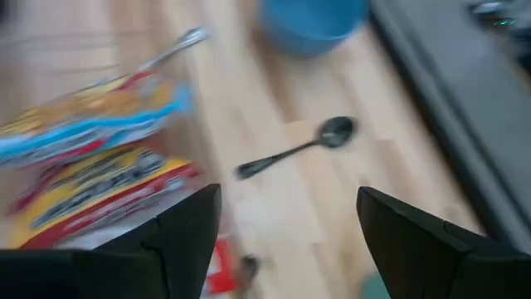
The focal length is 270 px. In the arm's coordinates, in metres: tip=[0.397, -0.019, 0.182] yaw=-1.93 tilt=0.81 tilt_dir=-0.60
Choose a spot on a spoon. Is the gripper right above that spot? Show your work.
Spoon: pixel (336, 131)
Going straight down, the gripper lands at: (230, 242)
Gap right in the image: about 0.125 m
Gap up in the image: about 0.137 m
Image right, in the arm's axes = (cos(yaw), sin(yaw)) = (cos(-1.93), sin(-1.93)) = (-0.352, -0.936)
Image up, in the arm's axes = (-sin(yaw), cos(yaw)) = (0.936, -0.352)
Move = gap right * image right + gap up * image up = 0.125 * (-0.352, -0.936) + 0.137 * (0.936, -0.352) = (0.084, -0.165) m
Goal = tip + move = (0.397, -0.019) + (0.084, -0.165) = (0.481, -0.184) m
Length of the move = sqrt(0.084^2 + (-0.165)^2) = 0.185 m
Lined up (within 0.02 m)? 0.185 >= 0.02, so no
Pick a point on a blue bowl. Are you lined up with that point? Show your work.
Blue bowl: pixel (307, 25)
Going straight down, the gripper lands at: (230, 242)
Gap right in the image: about 0.097 m
Gap up in the image: about 0.319 m
Image right, in the arm's axes = (cos(yaw), sin(yaw)) = (cos(-1.93), sin(-1.93)) = (-0.352, -0.936)
Image up, in the arm's axes = (-sin(yaw), cos(yaw)) = (0.936, -0.352)
Move = gap right * image right + gap up * image up = 0.097 * (-0.352, -0.936) + 0.319 * (0.936, -0.352) = (0.264, -0.203) m
Goal = tip + move = (0.397, -0.019) + (0.264, -0.203) = (0.661, -0.222) m
Length of the move = sqrt(0.264^2 + (-0.203)^2) = 0.333 m
Lined up (within 0.02 m)? 0.333 >= 0.02, so no
